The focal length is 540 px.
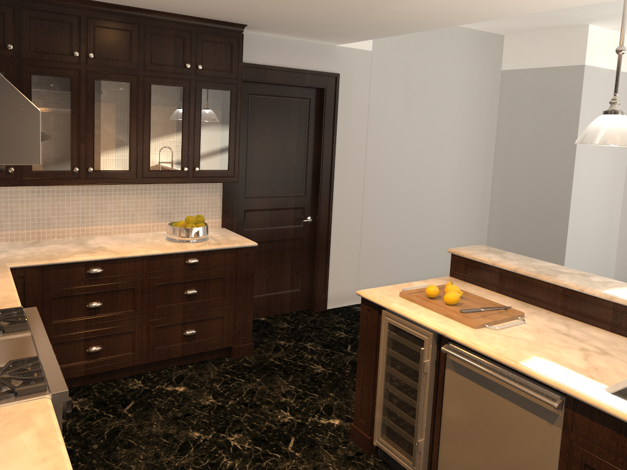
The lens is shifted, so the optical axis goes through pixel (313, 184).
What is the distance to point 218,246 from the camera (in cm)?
401

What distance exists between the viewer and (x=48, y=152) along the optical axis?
361 cm

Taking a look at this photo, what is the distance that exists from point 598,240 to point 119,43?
5.39 m

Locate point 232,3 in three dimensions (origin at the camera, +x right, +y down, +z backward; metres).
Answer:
(-0.53, -1.17, -3.50)

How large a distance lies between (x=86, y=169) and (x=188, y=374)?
1.63 metres

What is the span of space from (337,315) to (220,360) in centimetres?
147

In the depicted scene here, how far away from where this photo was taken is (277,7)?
3.56 metres

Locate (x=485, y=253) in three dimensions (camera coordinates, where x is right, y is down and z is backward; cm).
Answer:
(107, 43, -337)

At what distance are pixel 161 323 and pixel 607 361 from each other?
2.83 metres

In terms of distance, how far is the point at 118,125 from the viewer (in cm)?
383

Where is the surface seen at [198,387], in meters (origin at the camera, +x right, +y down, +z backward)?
(-0.80, 1.40, -3.73)

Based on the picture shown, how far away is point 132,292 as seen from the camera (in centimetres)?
373

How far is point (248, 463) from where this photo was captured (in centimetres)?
292

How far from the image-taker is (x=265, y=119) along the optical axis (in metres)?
4.90

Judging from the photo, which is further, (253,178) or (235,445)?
(253,178)

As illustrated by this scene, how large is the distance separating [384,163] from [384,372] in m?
2.98

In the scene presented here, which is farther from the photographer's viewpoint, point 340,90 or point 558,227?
point 558,227

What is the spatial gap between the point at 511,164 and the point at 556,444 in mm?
4622

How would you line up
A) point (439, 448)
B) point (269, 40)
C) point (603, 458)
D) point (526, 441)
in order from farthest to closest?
point (269, 40), point (439, 448), point (526, 441), point (603, 458)

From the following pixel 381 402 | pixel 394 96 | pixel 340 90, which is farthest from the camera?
pixel 394 96

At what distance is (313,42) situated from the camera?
16.3 feet

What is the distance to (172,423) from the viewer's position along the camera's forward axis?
327 cm

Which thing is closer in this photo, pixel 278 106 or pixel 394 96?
pixel 278 106
